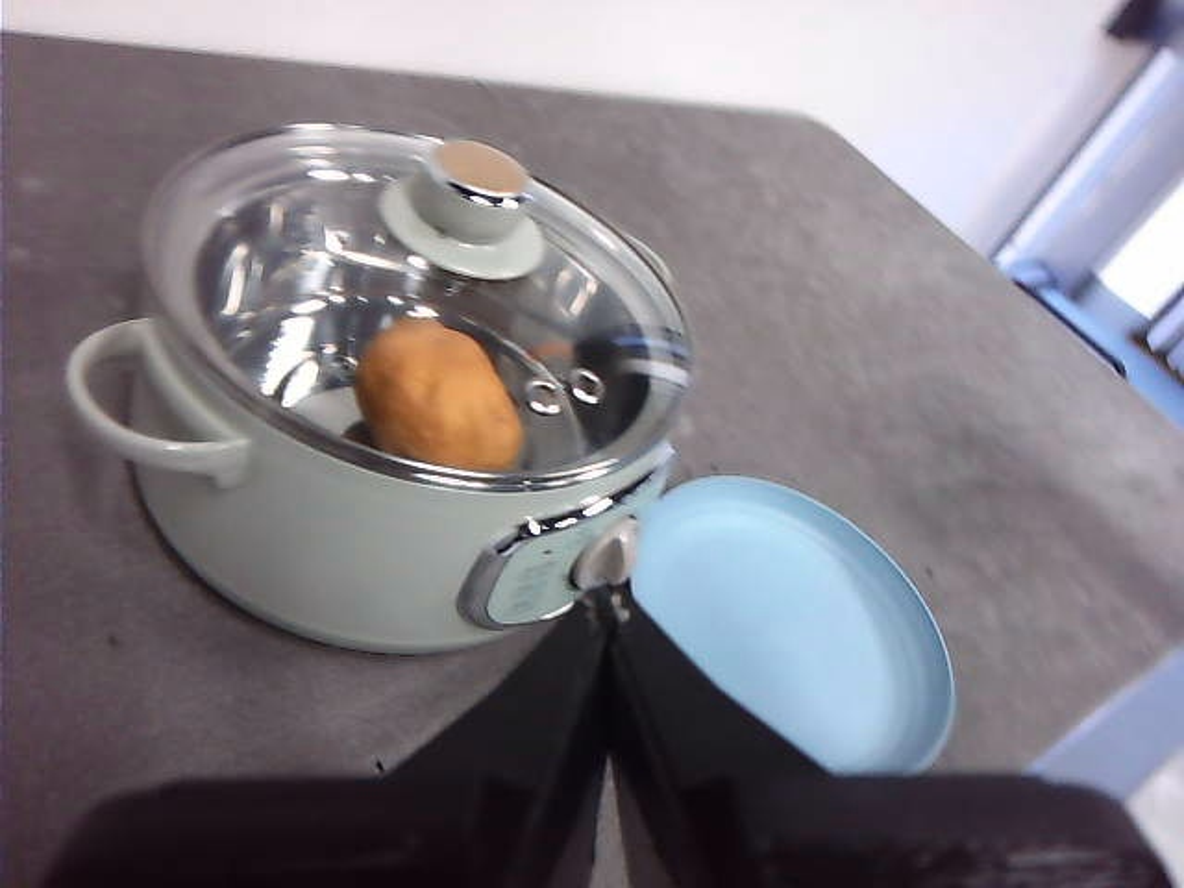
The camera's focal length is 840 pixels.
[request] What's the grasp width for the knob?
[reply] Approx. 5.8 cm
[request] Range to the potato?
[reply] Approx. 37.1 cm
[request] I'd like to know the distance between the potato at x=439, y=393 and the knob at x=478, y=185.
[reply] Approx. 9.2 cm
